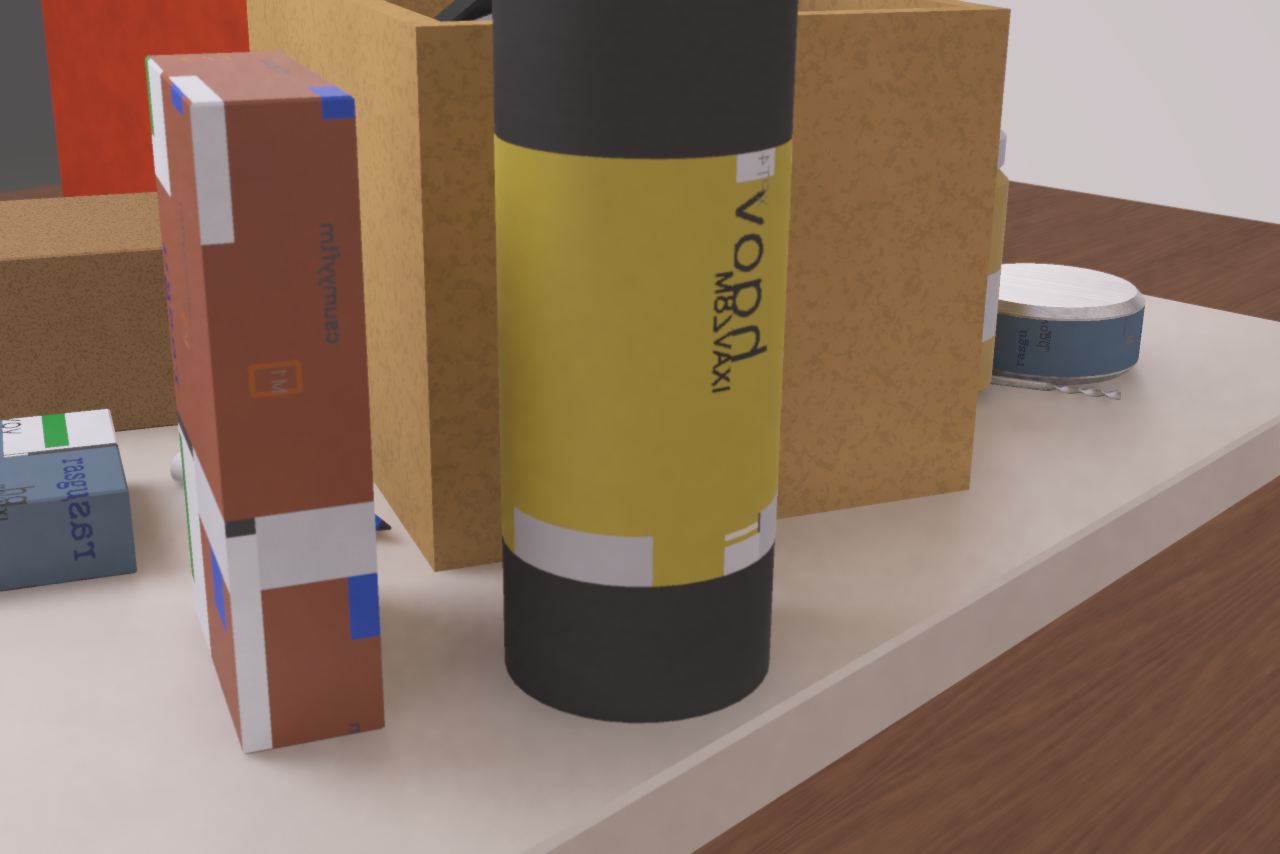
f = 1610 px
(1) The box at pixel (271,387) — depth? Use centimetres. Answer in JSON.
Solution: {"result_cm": 38.2}
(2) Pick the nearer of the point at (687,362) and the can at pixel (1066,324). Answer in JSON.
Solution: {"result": "point at (687,362)"}
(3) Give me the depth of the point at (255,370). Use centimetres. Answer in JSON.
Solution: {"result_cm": 37.9}
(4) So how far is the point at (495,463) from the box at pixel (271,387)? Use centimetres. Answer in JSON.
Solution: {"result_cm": 13.7}
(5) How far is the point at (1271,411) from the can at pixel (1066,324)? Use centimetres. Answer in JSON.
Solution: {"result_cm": 9.1}
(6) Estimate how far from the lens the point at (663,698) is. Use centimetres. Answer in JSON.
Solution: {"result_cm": 42.6}
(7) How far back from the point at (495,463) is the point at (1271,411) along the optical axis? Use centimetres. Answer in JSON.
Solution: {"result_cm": 16.2}
